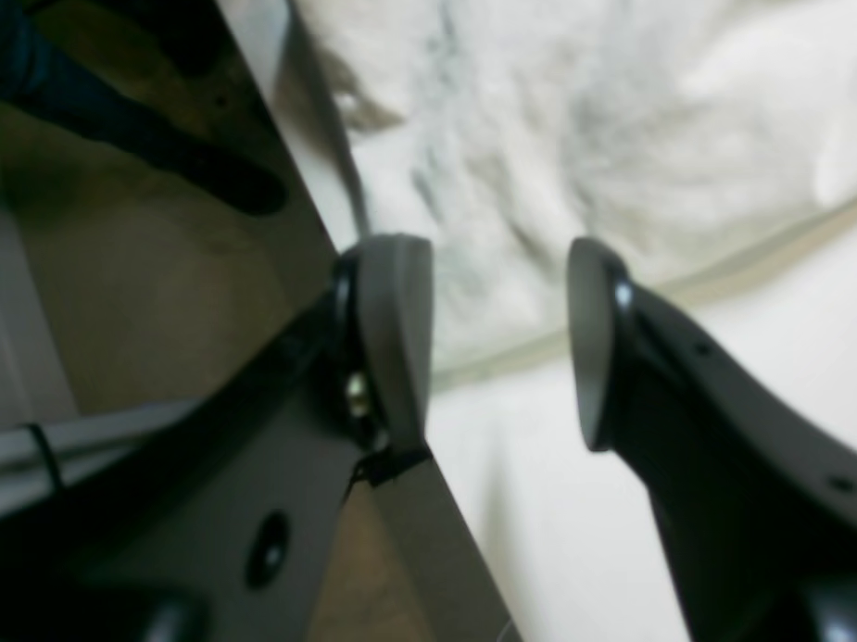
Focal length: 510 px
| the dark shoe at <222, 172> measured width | 9.4 cm |
